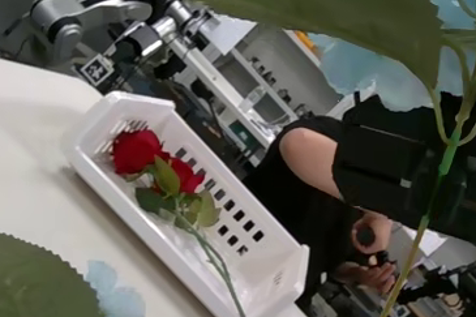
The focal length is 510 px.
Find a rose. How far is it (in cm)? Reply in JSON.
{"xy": [128, 151], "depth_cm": 75.4}
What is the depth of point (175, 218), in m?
0.79
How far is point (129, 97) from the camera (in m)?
0.72
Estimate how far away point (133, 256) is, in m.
0.65
